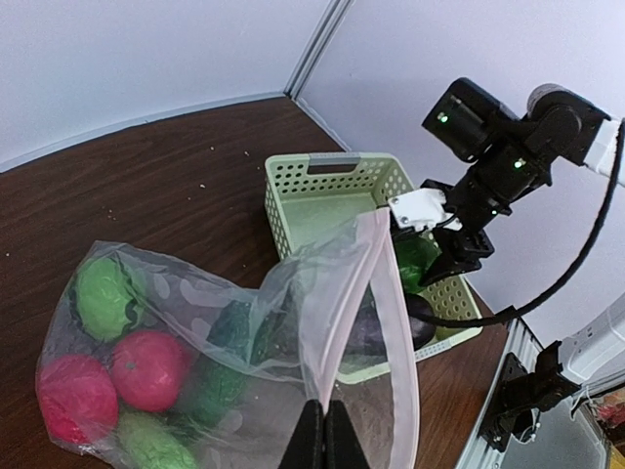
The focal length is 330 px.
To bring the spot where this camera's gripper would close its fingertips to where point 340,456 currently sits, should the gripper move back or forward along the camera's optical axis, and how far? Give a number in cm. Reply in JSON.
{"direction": "back", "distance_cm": 3.0}

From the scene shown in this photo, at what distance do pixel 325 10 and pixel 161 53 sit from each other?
0.358m

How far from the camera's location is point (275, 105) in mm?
645

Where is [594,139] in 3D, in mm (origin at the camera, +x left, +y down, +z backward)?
(-231, -89, -201)

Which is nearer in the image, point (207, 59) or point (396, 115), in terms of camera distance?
point (207, 59)

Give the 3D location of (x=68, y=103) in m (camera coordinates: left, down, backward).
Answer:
(0.353, -0.198, -0.338)

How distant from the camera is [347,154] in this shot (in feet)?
1.546

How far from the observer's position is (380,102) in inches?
24.37

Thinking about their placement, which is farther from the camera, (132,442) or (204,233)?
(204,233)

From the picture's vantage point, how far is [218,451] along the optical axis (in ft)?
0.714

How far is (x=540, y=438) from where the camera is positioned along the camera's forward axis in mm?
456

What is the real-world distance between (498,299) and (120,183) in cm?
72.9

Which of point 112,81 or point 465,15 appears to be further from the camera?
point 465,15

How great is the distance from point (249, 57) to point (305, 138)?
0.641 feet

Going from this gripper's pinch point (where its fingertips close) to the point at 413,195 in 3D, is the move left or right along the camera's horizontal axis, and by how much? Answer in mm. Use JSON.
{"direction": "right", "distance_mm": 91}

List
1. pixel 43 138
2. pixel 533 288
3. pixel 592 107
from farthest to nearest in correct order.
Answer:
1. pixel 533 288
2. pixel 43 138
3. pixel 592 107

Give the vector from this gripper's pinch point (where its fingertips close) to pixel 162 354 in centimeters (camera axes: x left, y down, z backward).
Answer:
(13.1, 3.7, -14.5)

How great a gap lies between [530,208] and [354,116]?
406 mm

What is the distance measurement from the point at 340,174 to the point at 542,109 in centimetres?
32.0

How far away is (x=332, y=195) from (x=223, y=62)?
0.315 meters

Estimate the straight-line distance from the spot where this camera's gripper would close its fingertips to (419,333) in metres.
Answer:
0.295

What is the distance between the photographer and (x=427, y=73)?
537mm

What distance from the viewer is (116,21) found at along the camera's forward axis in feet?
0.988

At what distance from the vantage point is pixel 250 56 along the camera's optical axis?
21.39 inches

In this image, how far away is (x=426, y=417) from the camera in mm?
392

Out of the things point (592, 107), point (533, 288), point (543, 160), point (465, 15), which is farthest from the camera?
point (533, 288)

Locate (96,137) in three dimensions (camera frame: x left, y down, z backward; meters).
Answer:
(0.338, -0.161, -0.397)
